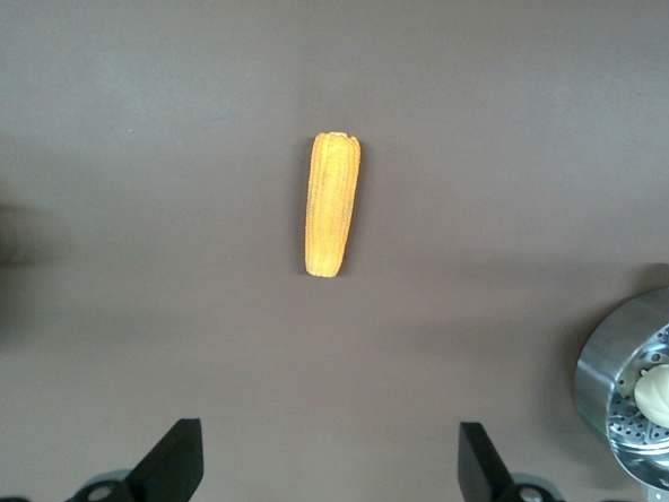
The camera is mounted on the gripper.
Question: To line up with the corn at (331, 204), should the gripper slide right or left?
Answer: left

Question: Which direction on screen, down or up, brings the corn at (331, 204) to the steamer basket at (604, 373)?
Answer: down

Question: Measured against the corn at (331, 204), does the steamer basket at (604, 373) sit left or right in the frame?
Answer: right

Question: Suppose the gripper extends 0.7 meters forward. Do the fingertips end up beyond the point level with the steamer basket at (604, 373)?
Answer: yes

